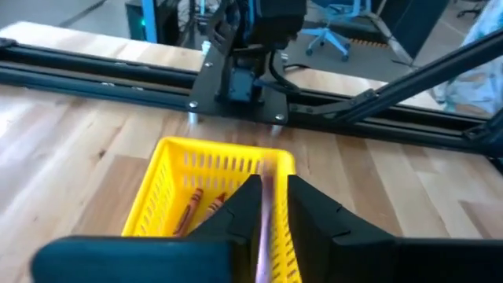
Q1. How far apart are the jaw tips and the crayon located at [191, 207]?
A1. Around 13.9 cm, I'd say.

